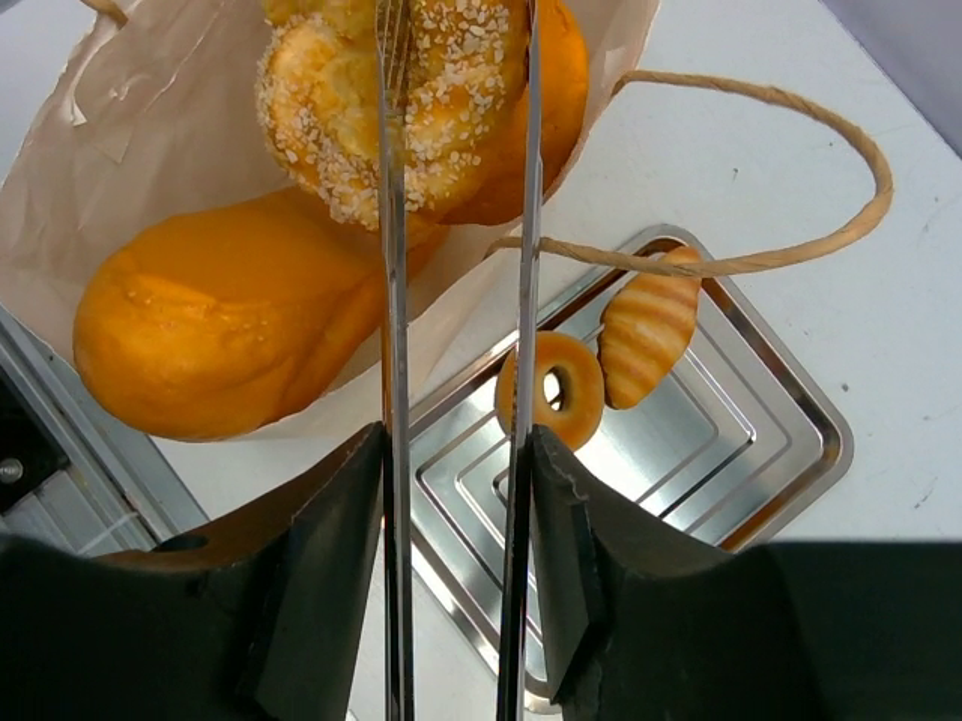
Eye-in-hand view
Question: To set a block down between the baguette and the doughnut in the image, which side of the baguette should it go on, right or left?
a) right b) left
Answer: a

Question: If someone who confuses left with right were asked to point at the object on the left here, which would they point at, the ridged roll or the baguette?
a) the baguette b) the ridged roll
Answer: b

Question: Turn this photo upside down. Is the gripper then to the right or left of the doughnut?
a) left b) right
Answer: b

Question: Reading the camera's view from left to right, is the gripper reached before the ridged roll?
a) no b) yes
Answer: b

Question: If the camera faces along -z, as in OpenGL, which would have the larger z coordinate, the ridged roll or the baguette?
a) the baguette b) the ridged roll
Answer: a

